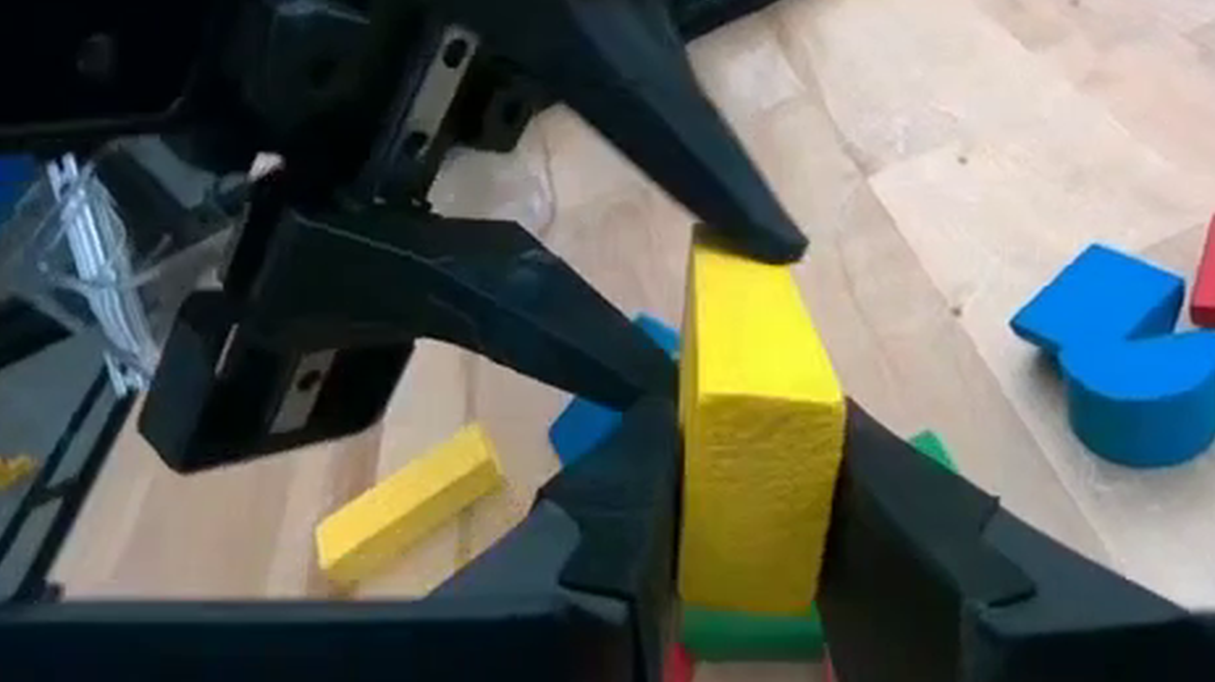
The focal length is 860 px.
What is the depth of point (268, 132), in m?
0.156
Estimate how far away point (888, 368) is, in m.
0.286
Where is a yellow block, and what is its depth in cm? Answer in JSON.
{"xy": [450, 476], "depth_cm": 31.3}
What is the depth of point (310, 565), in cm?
33.1
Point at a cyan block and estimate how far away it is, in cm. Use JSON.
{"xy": [1111, 300], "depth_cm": 24.1}
